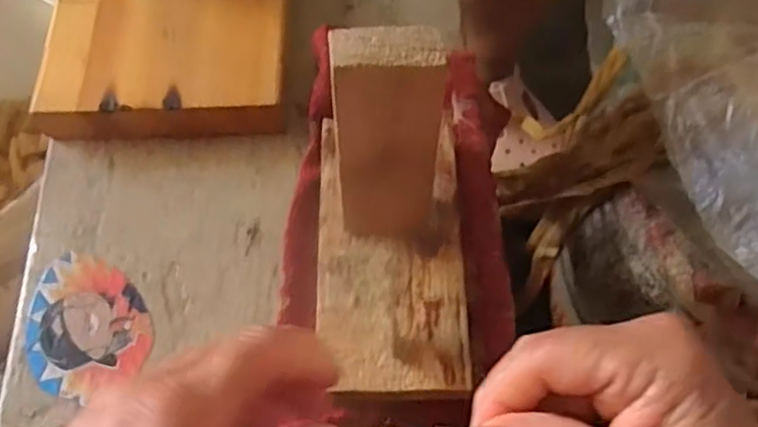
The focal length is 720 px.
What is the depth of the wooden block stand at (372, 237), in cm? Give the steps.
Endpoints: (367, 26), (399, 400)
Actual span ≈ 15.8 cm
Span in pixels = √((399 − 367)² + (400 − 26)²) = 375 px
Distance from the camera = focal length × actual span / span in pixels = 720 × 15.8 / 375 = 30.3 cm
